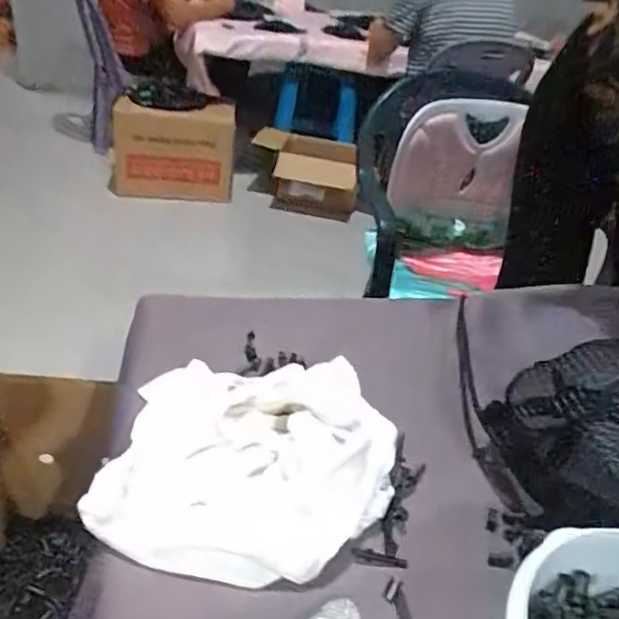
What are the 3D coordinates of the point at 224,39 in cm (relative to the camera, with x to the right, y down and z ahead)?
(-28.9, -91.6, 198.5)

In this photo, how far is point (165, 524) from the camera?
1.246 feet

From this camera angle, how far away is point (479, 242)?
115.7 cm

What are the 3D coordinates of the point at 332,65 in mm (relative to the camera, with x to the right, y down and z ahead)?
(84, -877, 2101)

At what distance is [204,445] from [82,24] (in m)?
2.145

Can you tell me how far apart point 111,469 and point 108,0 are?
2.121 m

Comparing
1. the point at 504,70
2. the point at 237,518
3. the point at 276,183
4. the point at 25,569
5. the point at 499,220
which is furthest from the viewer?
the point at 276,183

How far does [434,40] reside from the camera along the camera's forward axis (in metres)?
1.589

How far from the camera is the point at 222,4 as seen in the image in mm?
2117

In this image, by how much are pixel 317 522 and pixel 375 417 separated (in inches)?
3.54

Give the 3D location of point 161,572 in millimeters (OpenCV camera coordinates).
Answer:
(-94, 166, 370)

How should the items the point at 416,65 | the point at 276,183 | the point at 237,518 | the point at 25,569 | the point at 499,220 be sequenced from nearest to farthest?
the point at 237,518, the point at 25,569, the point at 499,220, the point at 416,65, the point at 276,183

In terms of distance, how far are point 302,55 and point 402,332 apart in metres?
1.698

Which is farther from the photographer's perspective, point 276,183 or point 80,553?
point 276,183

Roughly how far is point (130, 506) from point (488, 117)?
2.921 ft

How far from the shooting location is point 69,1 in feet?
7.138

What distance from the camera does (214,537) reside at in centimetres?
37.2

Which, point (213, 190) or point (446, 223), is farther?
point (213, 190)

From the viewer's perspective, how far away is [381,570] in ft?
1.256

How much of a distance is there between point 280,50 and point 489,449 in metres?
1.876

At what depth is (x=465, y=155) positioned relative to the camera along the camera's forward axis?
1.061 metres

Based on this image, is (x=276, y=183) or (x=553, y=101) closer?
(x=553, y=101)

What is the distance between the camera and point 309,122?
7.817 feet
